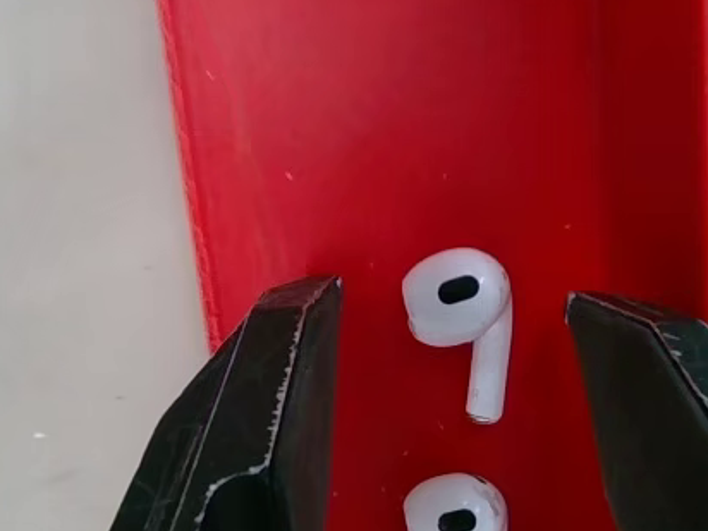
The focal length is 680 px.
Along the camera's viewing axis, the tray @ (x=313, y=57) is 105 mm out.
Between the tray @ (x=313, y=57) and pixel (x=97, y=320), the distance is 54 mm.
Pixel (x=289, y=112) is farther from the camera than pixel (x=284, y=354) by 33 mm.
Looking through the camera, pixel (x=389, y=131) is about 108 mm away.
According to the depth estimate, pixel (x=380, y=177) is 108 mm from the camera.
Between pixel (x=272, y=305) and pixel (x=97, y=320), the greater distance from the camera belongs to pixel (x=97, y=320).
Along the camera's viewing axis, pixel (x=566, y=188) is 109 mm out.
